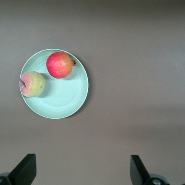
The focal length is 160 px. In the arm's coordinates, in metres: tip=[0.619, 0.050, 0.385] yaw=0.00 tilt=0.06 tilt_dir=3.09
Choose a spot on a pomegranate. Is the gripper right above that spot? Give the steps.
Pomegranate: pixel (59, 65)
Spot straight below the gripper: (97, 104)
Gap right in the image ≈ -0.106 m
Gap up in the image ≈ 0.127 m
Image right, in the arm's axes = (cos(yaw), sin(yaw)) = (cos(0.00), sin(0.00)) = (1.000, 0.000)
Image up, in the arm's axes = (-sin(yaw), cos(yaw)) = (0.000, 1.000)
Move = gap right × image right + gap up × image up = -0.106 × (1.000, 0.000) + 0.127 × (0.000, 1.000) = (-0.106, 0.127) m
Target = tip + move = (0.619, 0.050) + (-0.106, 0.127) = (0.513, 0.177) m
Length of the move = √((-0.106)² + 0.127²) = 0.165 m
Lined up (within 0.02 m)? 0.165 ≥ 0.02, so no
